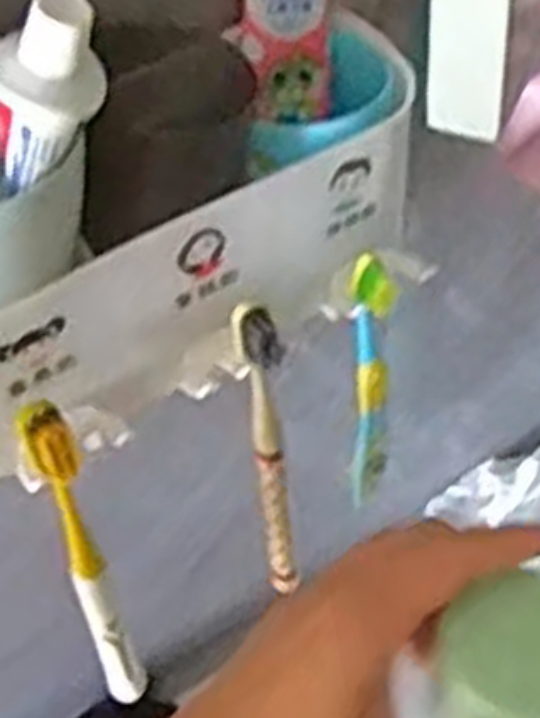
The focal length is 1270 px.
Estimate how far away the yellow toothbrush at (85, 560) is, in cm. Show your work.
Opposite edges: (33, 402), (134, 703)
True span across the line of sight ≈ 11.3 cm
Apparent span = √((134 − 33)² + (703 − 402)²) = 317 px
Distance = focal length × true span / apparent span = 1270 × 11.3 / 317 = 45.3 cm
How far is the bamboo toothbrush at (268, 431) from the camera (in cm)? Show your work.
Opposite edges: (249, 302), (294, 591)
True span across the line of sight ≈ 11.2 cm
Apparent span = √((294 − 249)² + (591 − 302)²) = 292 px
Distance = focal length × true span / apparent span = 1270 × 11.2 / 292 = 48.7 cm
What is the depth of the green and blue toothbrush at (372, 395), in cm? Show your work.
Opposite edges: (368, 251), (368, 497)
True span across the line of sight ≈ 9.6 cm
Apparent span = 497 − 251 = 246 px
Distance = focal length × true span / apparent span = 1270 × 9.6 / 246 = 49.6 cm
